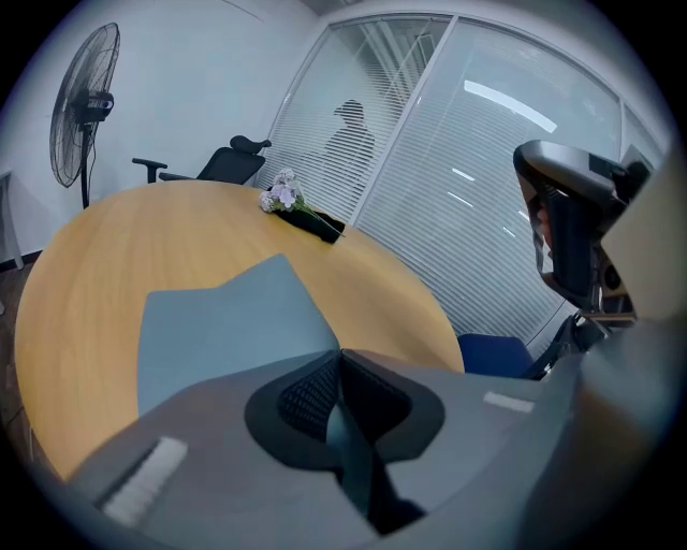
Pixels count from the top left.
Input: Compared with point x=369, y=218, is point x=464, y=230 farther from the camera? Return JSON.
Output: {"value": false}
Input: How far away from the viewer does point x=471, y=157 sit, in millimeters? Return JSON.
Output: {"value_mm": 488}
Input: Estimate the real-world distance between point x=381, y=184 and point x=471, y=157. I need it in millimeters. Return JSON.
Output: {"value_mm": 437}
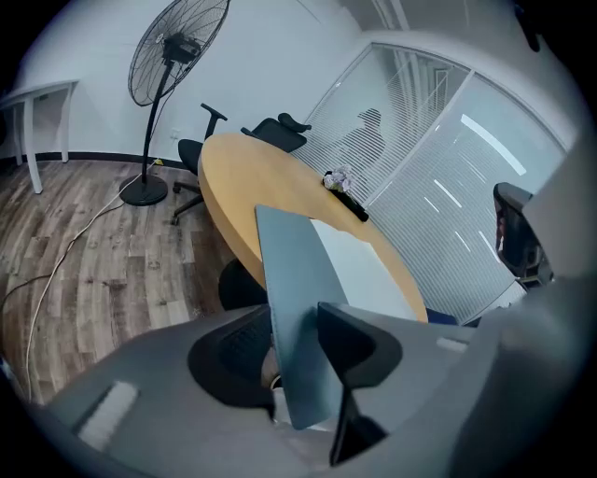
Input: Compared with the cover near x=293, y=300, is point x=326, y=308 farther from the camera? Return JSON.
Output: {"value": false}
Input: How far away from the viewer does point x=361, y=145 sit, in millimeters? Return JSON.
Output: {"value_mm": 936}
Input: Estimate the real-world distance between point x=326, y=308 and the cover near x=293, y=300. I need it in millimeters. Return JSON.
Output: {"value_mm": 32}
